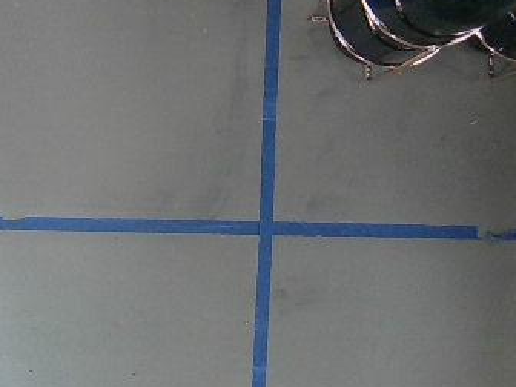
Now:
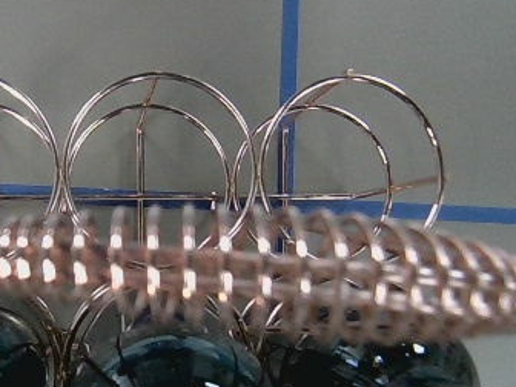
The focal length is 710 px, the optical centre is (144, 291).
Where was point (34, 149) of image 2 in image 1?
out of view
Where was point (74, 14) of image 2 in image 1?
out of view
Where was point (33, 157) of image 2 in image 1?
out of view
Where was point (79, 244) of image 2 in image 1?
out of view
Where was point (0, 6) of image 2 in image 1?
out of view
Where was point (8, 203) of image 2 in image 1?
out of view
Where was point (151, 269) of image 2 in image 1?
out of view
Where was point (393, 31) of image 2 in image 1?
out of view
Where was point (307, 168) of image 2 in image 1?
out of view
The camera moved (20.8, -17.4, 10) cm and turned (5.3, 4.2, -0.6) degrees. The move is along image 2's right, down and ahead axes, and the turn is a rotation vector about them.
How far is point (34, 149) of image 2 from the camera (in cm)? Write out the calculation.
Same point in image 1: out of view, so can't triangulate
Depth by eye ≈ 41.7 cm
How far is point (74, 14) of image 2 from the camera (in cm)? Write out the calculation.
Same point in image 1: out of view, so can't triangulate
Depth by eye ≈ 41.7 cm
